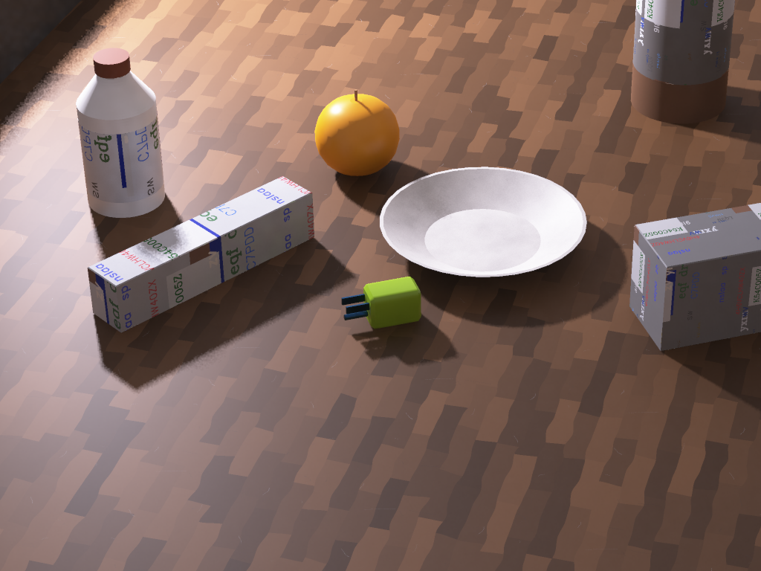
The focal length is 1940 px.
Question: Can you measure the bottle at (120,139) to point (88,113)? Tell me briefly.
Answer: Somewhere around 0.03 m.

Question: distance camera point (139,67)
Tell me briefly.
Answer: Roughly 1.89 m from the viewpoint.

Question: Give me the range from the camera to the box at (201,253). Tell me briefly.
Answer: About 1.55 m.

Question: Depth of the bottle at (120,139) from the viewer? Tell me briefly.
Answer: Close to 1.62 m.

